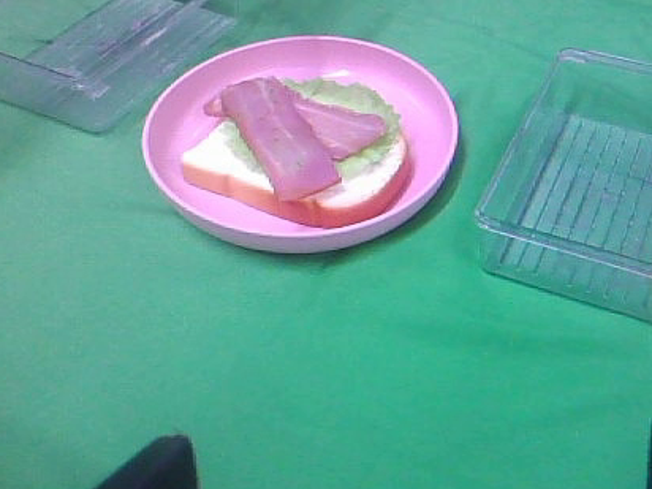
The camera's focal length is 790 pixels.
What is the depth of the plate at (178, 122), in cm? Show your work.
Physical size ~ 20.2 cm
Edges: (148, 166), (457, 122)
Size in the image = sqrt((457 - 148)**2 + (166 - 122)**2) = 312 px
Distance = focal length * physical size / size in the image = 790 * 20.2 / 312 = 51.1 cm
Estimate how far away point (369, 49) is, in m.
0.588
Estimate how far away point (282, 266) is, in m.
0.478
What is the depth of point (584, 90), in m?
0.577
